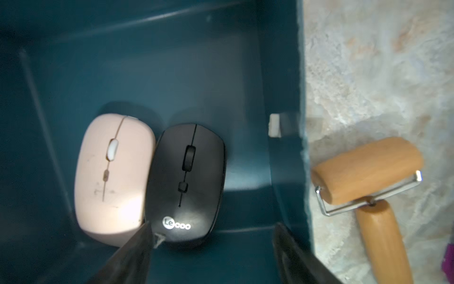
[request] Compute the real length of the pink mouse located at x=110, y=176.
Options: 4.7 centimetres | 10.0 centimetres
[reply] 10.0 centimetres
[request] Please work out how wide the pink mouse located at x=110, y=176 is.
Options: 8.0 centimetres | 16.1 centimetres | 11.4 centimetres | 5.7 centimetres
[reply] 5.7 centimetres
[request] The black mouse located at x=186, y=182 is how far from the camera?
Options: 11.8 centimetres | 16.7 centimetres
[reply] 11.8 centimetres
[request] Distance of the roller located at x=368, y=170 from the lens?
Options: 10.6 centimetres | 57.9 centimetres | 18.7 centimetres | 32.9 centimetres
[reply] 10.6 centimetres
